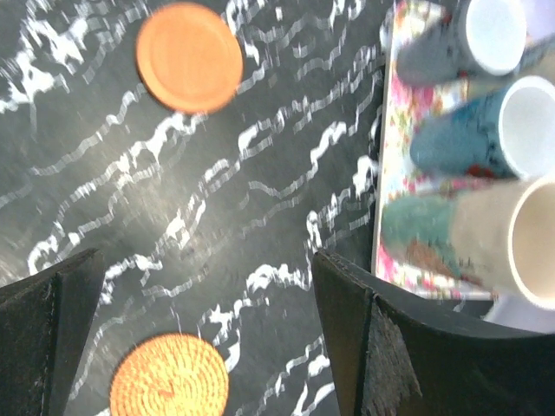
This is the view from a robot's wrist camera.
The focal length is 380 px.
- If air were blown at the beige cup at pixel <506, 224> from the outside inward toward the photo's middle, which way would the beige cup be pushed, left or right? Answer in JSON.
- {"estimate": "left"}
- For someone standing behind the camera and looking the same way, is the wicker coaster at pixel <172, 377> to their right or left? Answer in JSON.
- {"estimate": "left"}
